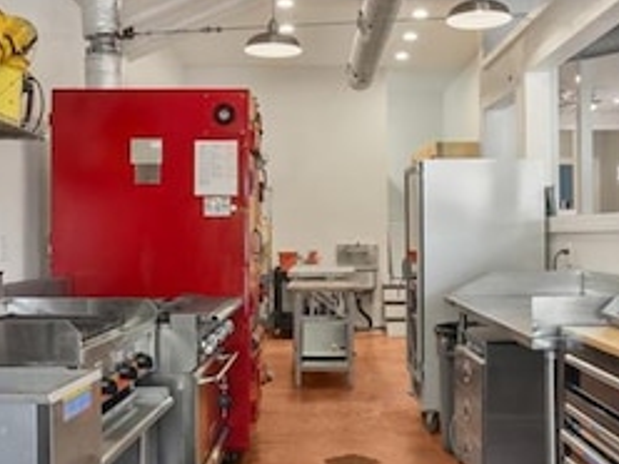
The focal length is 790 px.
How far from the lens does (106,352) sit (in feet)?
8.66

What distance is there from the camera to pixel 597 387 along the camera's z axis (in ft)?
7.47

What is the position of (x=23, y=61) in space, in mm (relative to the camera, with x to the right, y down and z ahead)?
(-1168, -697, 3336)

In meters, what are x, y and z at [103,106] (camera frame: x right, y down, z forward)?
(-1.10, -0.67, 4.34)

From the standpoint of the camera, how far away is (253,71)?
1073 cm

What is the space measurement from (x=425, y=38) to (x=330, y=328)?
375 cm

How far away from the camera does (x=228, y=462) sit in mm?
4480

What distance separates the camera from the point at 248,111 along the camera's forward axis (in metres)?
4.43

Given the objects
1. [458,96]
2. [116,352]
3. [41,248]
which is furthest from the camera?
[458,96]

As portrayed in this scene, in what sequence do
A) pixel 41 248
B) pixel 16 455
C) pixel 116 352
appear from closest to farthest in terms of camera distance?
pixel 16 455, pixel 116 352, pixel 41 248

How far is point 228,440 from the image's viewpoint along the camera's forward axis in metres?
4.40

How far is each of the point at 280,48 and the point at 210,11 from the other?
126cm

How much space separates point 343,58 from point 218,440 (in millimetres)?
7022

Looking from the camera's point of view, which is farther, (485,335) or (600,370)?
(485,335)

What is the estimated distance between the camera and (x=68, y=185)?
435cm

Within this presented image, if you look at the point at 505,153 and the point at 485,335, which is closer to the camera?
the point at 485,335

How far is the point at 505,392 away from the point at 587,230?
139 cm

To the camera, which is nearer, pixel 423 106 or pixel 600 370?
pixel 600 370

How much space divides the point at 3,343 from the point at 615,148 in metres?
13.6

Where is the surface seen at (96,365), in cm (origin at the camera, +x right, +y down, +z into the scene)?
(-66, 42, 248)

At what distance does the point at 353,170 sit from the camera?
1076 centimetres

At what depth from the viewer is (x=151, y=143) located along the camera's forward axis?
433 centimetres

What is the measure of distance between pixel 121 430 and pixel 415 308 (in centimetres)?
306
